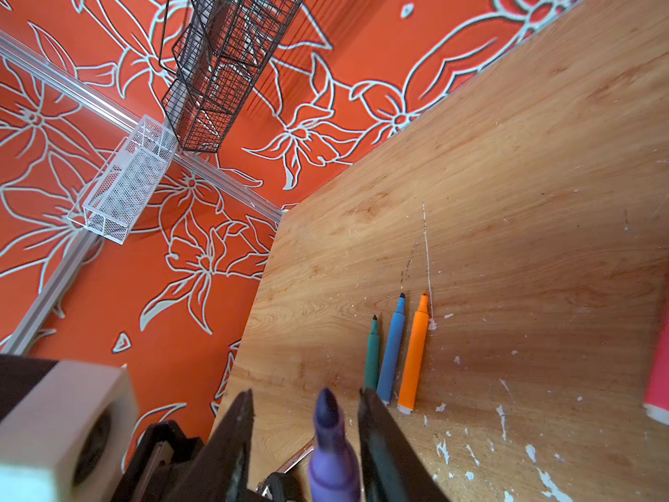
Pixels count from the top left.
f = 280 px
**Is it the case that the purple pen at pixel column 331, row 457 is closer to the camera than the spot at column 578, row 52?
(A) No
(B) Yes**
(B) Yes

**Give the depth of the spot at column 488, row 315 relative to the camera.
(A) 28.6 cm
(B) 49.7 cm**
(A) 28.6 cm

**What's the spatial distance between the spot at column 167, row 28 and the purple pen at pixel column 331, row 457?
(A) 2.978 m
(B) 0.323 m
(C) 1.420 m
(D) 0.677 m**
(D) 0.677 m

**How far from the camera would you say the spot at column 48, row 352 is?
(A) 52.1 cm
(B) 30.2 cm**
(A) 52.1 cm

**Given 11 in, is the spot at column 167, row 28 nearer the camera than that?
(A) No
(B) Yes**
(A) No

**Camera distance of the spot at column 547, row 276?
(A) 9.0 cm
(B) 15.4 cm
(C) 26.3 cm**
(C) 26.3 cm

